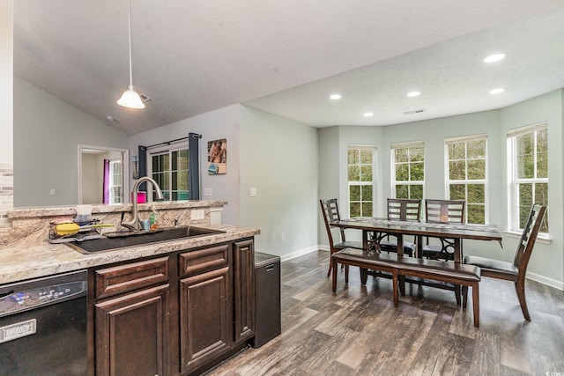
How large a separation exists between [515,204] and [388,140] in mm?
2220

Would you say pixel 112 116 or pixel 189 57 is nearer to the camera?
pixel 189 57

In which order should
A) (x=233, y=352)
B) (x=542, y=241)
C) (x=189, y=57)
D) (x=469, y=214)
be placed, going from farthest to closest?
(x=469, y=214) → (x=542, y=241) → (x=189, y=57) → (x=233, y=352)

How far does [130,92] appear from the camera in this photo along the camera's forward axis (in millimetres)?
2133

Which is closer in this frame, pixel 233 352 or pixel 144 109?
pixel 233 352

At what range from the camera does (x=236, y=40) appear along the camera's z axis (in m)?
2.52

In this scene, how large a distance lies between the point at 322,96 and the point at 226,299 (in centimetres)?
281

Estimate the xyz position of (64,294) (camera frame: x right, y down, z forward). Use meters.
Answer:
(-0.94, 0.46, 1.17)

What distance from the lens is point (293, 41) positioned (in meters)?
2.42

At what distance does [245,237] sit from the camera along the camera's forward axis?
6.44ft

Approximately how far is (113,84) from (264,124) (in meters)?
2.25

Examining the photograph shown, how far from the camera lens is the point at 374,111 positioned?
4258 millimetres

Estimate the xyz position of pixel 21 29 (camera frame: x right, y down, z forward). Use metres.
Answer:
(-3.00, -1.83, 3.10)

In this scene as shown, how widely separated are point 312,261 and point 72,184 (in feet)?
15.5

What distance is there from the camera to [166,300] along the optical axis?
1517mm

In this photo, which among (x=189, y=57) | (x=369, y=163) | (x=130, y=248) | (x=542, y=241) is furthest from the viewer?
(x=369, y=163)

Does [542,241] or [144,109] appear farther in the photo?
[144,109]

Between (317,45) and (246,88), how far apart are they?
1.20 m

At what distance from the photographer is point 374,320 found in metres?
2.48

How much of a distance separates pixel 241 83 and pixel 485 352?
342 cm

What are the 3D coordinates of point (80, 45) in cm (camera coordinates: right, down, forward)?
(-233, -165, 311)

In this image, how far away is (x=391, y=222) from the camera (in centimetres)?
359

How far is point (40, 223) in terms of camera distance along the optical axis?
1642 millimetres
